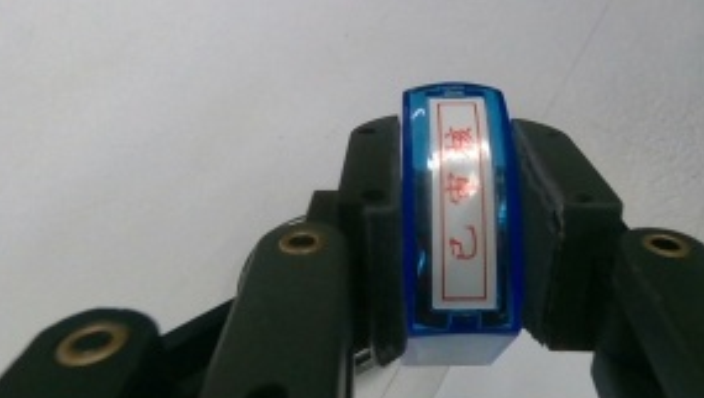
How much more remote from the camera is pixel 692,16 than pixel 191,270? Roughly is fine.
~3 inches.
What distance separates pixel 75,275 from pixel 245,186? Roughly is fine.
~3 inches.
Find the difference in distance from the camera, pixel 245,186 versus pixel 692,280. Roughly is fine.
~7 inches.
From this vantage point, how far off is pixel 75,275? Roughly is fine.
~9 inches.
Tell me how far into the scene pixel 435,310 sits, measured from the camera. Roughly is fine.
~4 inches.
